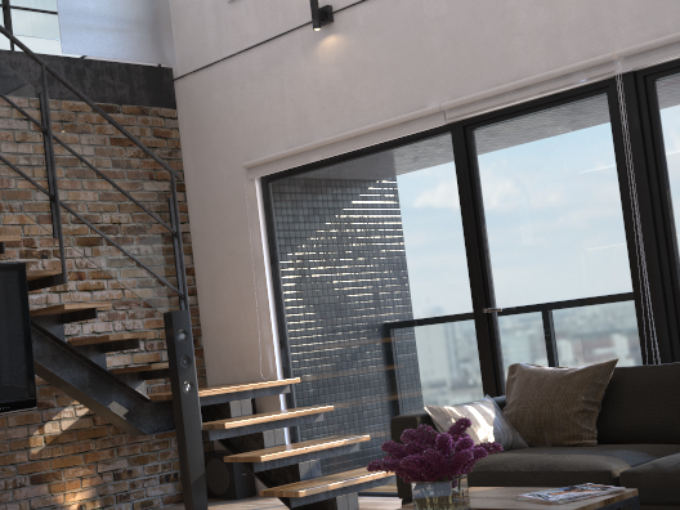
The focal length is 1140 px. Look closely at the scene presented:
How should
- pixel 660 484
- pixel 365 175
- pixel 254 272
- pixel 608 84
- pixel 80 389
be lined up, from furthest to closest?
pixel 254 272, pixel 365 175, pixel 80 389, pixel 608 84, pixel 660 484

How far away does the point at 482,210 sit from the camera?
6250 mm

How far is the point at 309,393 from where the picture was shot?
7.15 m

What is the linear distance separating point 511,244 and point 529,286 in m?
0.25

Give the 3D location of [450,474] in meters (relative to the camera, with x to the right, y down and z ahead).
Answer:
(0.33, 0.66, 3.46)

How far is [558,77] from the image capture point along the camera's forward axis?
19.1ft

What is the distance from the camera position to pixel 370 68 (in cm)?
666

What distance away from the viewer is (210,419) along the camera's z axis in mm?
7010

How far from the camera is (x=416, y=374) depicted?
656 centimetres

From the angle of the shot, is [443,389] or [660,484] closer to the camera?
[660,484]

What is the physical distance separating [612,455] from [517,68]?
2.26m

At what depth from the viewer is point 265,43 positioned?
725 centimetres

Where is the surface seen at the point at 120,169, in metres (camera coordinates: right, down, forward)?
(-1.21, -0.47, 6.24)

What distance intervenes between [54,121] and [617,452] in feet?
10.8

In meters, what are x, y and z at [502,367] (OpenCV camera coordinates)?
(0.87, 0.60, 6.18)

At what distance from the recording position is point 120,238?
243 inches

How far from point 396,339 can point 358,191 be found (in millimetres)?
910

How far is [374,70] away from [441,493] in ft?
12.2

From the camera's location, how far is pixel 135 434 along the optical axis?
671 cm

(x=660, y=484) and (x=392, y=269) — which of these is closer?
(x=660, y=484)

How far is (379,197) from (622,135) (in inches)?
62.5

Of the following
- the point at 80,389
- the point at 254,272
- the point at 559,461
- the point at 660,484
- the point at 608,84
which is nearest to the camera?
the point at 660,484

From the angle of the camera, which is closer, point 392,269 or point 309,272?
point 392,269
